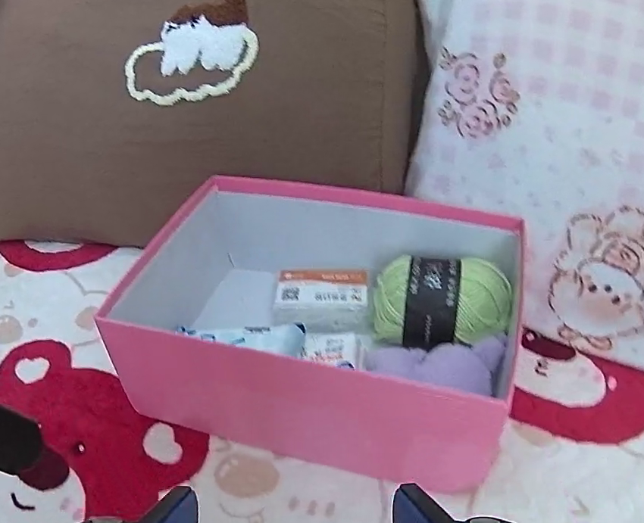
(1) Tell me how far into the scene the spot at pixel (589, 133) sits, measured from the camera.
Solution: around 41.4 cm
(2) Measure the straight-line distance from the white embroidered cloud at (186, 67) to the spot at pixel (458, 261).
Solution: around 30.9 cm
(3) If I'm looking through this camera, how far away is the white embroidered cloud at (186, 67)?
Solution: around 51.2 cm
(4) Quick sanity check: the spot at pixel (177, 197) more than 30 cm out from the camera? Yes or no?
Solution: yes
